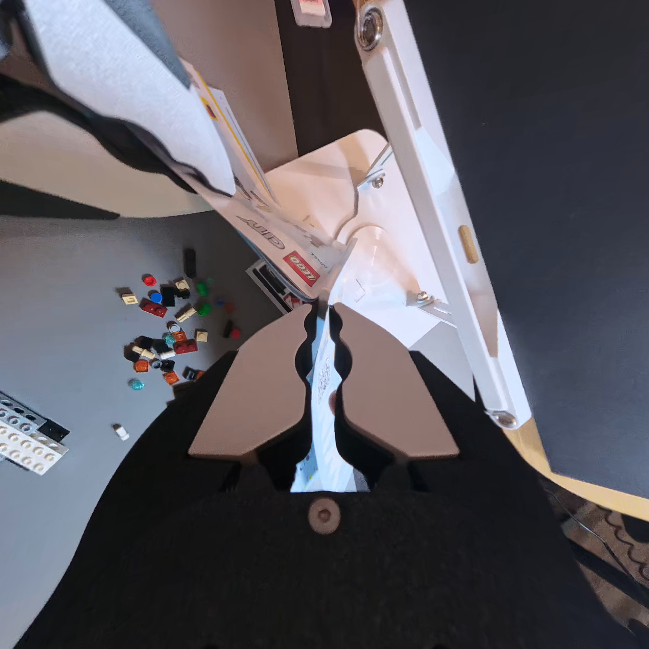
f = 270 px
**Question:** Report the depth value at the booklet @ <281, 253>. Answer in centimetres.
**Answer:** 14.4 cm

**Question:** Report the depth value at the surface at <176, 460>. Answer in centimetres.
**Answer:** 6.2 cm

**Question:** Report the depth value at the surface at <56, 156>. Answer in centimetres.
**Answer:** 9.1 cm

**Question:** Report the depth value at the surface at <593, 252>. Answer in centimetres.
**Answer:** 10.0 cm

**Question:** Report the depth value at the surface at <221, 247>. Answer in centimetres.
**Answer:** 23.5 cm

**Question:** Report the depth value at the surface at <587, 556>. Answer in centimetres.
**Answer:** 151.5 cm

